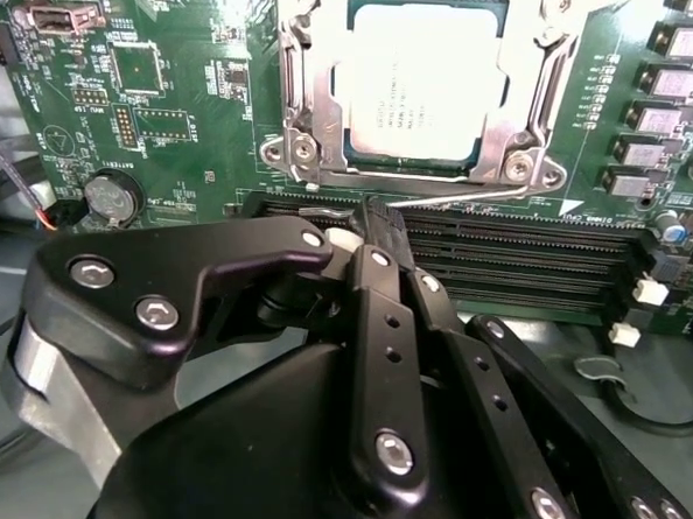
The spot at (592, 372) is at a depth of 17.0 cm.
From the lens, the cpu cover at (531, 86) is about 13.2 cm away.
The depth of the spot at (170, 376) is 7.3 cm.
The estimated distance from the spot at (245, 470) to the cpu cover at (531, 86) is 12.4 cm.
